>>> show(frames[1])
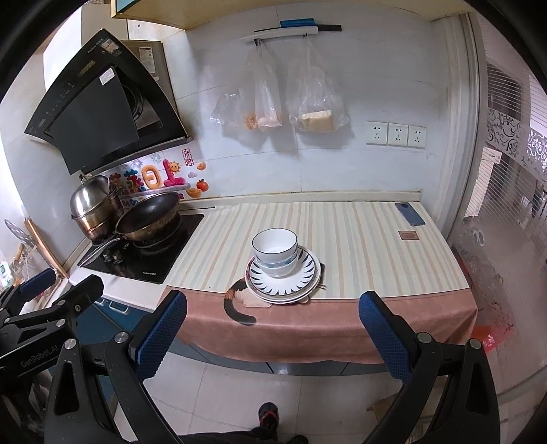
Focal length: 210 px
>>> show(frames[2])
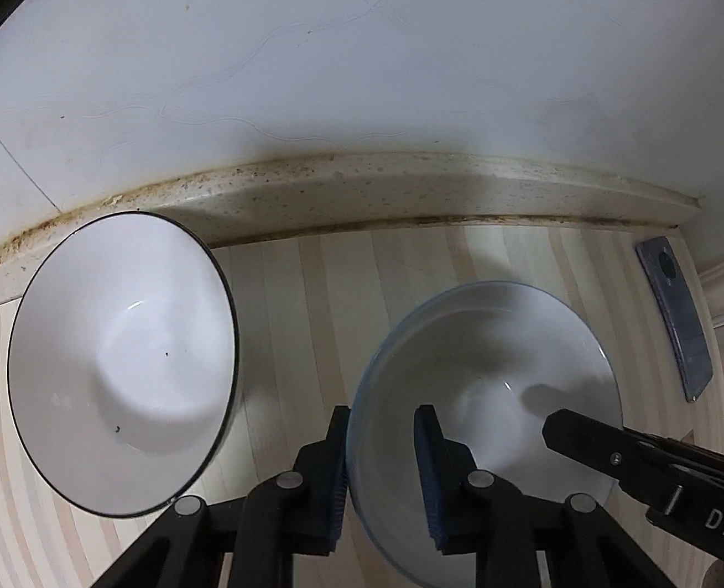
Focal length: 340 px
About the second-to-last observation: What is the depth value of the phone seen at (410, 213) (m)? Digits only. 0.716
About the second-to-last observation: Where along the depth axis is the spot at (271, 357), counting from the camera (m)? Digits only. 0.571
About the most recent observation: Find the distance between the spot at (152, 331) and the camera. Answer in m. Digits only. 0.150
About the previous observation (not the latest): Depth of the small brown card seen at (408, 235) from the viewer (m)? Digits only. 0.639
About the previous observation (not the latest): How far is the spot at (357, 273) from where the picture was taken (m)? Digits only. 0.562
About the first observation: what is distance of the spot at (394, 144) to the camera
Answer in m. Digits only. 0.664
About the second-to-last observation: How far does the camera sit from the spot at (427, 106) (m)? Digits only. 0.526
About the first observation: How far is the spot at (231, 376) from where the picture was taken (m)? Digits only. 1.009
